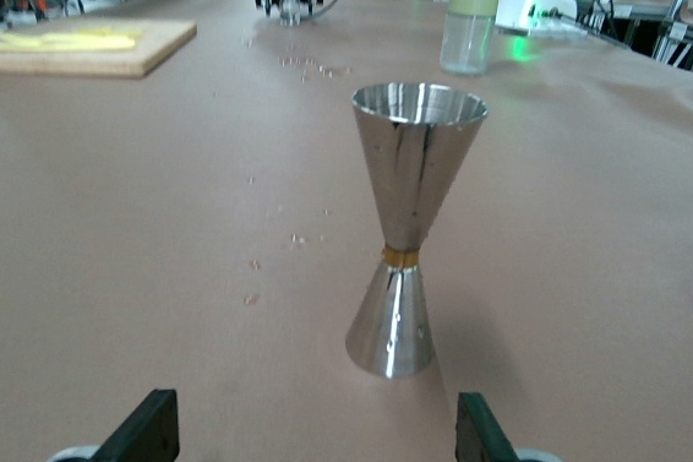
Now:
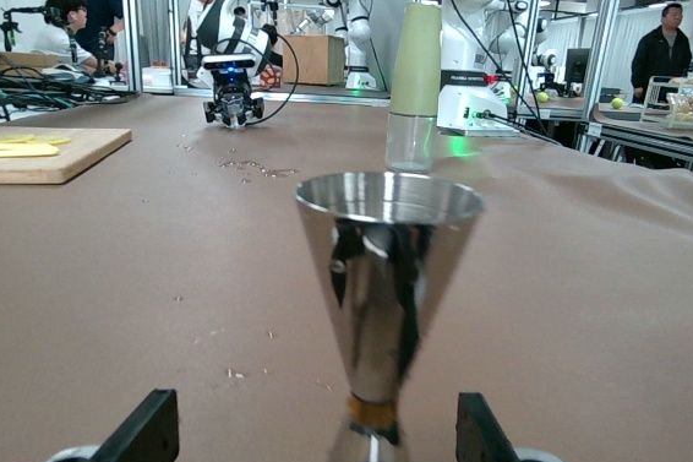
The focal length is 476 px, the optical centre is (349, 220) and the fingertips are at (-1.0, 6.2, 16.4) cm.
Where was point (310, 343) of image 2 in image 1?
[358, 220]
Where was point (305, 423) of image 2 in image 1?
[351, 275]
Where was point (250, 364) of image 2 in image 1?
[310, 232]
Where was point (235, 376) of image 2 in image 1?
[298, 241]
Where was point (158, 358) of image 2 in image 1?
[237, 224]
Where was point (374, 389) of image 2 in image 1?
[401, 240]
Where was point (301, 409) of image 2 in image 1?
[349, 266]
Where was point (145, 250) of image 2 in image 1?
[220, 139]
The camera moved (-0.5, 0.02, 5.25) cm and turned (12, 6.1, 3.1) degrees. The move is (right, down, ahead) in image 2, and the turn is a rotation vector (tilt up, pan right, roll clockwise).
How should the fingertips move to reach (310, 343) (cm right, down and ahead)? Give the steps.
In image 1: (358, 220)
Lens distortion: small
With the camera's turn undone = (358, 220) rotated by (-12, -6.1, -3.1) degrees = (309, 322)
Shift in y = 322 - 343 = -21 px
Pixels from centre = 322 - 220 = 102 px
Depth = (focal length * move down - pixels from centre * move ahead) / shift = (476 * 0.02 - 102 * 5.25) / (-21) = (9.52 - 535.5) / (-21) = -525.98 / (-21) = 25.0 cm
Right of the camera = (x - centre x) * depth / focal length = (310 - 349) * 25.0 / 476 = -2.0 cm
Down from the camera = (y - centre y) * depth / focal length = (343 - 220) * 25.0 / 476 = 6.5 cm
From the fingertips = (right, down, depth) - fingertips = (-2.0, 6.5, 25.0) - (-1.0, 6.2, 16.4) = (-1.0, 0.3, 8.6) cm
If I closed now, would that point be between the fingertips? no
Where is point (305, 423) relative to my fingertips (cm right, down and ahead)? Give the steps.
In image 1: (351, 275)
Lens distortion: small
With the camera's turn undone = (351, 275) rotated by (-12, -6.1, -3.1) degrees = (305, 382)
Shift in y = 382 - 423 = -41 px
Pixels from centre = 382 - 220 = 162 px
Depth = (focal length * move down - pixels from centre * move ahead) / shift = (476 * 0.02 - 162 * 5.25) / (-41) = (9.52 - 850.5) / (-41) = -840.98 / (-41) = 20.5 cm
Right of the camera = (x - centre x) * depth / focal length = (305 - 349) * 20.5 / 476 = -1.9 cm
Down from the camera = (y - centre y) * depth / focal length = (423 - 220) * 20.5 / 476 = 8.7 cm
From the fingertips = (right, down, depth) - fingertips = (-1.9, 8.7, 20.5) - (-1.0, 6.2, 16.4) = (-0.9, 2.5, 4.1) cm
If I closed now, would that point be between the fingertips? no
